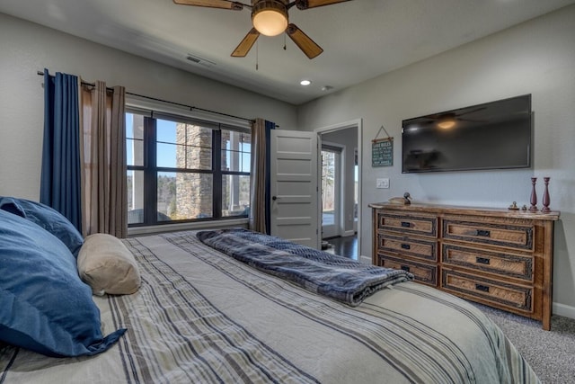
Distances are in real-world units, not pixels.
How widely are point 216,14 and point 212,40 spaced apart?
1.42 feet

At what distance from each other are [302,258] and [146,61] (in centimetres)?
313

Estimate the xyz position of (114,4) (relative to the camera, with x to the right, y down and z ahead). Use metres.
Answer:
(-1.47, -1.58, 2.15)

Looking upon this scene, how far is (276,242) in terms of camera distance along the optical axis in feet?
5.74

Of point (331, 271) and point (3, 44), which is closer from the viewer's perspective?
point (331, 271)

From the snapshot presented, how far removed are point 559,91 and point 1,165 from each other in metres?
5.00

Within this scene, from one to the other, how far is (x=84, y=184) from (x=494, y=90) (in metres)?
4.23

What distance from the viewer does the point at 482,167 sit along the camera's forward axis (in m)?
2.54

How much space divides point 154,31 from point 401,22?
237 cm

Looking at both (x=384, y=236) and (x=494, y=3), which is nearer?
(x=494, y=3)

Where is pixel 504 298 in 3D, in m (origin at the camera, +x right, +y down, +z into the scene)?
(1.81, 0.88, 2.12)

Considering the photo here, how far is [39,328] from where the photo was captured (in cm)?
58

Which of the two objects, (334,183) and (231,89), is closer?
(231,89)

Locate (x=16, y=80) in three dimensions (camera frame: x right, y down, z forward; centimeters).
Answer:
(-251, -103, 236)

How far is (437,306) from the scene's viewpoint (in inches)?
34.5

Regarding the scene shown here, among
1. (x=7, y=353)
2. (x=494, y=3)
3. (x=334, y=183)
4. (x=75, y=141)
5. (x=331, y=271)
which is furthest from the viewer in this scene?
(x=334, y=183)

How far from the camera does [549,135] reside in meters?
2.25

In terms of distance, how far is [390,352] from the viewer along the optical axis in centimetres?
65

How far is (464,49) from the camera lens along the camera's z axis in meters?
2.75

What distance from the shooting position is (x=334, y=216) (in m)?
6.06

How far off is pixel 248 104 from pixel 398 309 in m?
3.77

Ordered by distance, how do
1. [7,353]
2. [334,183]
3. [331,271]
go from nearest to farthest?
[7,353] < [331,271] < [334,183]

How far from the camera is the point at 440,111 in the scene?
294 centimetres
